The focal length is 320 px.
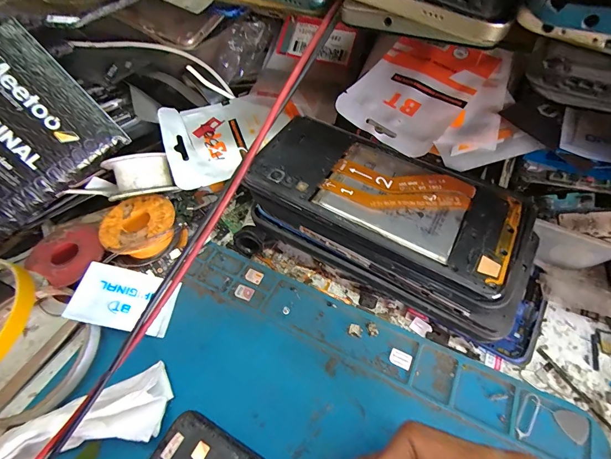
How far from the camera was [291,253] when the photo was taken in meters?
0.25

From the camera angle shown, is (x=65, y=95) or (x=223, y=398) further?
(x=65, y=95)

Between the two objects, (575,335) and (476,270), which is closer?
(476,270)

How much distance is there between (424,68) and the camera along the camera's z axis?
9.34 inches

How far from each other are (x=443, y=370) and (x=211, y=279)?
0.17 m

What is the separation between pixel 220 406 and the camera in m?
0.19

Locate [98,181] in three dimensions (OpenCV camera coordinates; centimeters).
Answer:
(-17.0, -3.9, 26.8)

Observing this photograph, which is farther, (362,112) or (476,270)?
(362,112)

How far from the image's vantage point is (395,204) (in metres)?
0.18

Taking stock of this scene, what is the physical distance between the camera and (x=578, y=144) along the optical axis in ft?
0.64

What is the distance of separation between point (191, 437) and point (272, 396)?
47 millimetres

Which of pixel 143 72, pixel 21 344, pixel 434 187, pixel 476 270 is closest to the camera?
pixel 476 270

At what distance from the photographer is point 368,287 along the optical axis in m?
0.23

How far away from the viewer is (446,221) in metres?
0.18

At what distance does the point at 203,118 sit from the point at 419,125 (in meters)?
0.17

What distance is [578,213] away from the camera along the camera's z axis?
0.21 m

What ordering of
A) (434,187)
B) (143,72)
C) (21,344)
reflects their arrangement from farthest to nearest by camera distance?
(143,72)
(21,344)
(434,187)

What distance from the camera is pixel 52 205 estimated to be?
24.4 centimetres

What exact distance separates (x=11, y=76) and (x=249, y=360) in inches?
9.42

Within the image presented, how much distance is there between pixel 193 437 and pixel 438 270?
0.16 meters

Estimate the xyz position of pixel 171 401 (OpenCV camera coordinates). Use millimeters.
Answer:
(-79, 102, 192)

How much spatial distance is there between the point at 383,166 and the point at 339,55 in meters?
0.16

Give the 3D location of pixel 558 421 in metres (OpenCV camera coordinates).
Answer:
(0.137, 0.104, 0.176)
